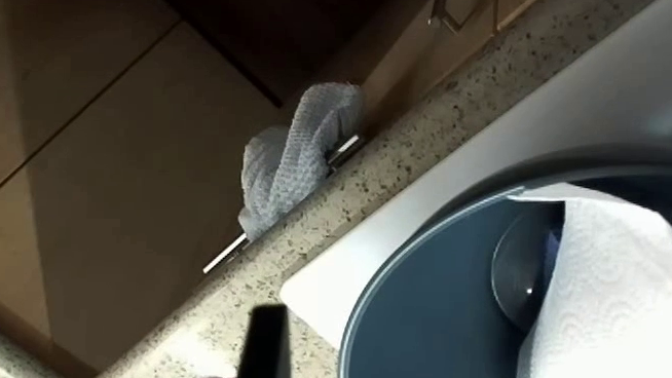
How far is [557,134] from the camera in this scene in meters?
0.45

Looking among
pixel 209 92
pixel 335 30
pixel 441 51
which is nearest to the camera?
pixel 441 51

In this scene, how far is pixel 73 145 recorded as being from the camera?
0.93 meters

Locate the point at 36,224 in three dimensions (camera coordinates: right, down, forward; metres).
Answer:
(-0.320, 0.039, 0.815)

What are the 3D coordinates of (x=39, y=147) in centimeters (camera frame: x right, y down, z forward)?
(-34.3, -4.6, 89.0)

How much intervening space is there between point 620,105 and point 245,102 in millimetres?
896

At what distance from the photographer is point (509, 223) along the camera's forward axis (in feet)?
1.56

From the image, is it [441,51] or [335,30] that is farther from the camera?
[335,30]

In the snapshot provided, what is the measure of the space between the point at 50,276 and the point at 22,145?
0.17m

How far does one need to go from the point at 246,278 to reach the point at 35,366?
10.33 inches

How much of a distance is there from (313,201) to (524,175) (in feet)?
0.66

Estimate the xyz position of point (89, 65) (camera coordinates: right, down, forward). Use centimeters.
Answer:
(-33.0, -16.4, 104.4)

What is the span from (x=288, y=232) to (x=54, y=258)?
1.244 ft

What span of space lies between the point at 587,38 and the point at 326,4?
3.044ft

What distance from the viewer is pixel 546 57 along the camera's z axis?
0.43 m

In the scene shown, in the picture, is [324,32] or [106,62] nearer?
[106,62]

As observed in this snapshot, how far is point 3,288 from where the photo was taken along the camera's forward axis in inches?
29.09

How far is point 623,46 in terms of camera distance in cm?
41.9

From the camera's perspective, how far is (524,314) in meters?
0.51

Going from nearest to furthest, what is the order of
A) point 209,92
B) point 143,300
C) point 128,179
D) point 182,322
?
point 182,322 < point 143,300 < point 128,179 < point 209,92

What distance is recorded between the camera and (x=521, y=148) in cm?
46.0

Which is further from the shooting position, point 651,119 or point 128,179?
point 128,179

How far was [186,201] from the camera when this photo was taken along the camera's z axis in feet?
3.31
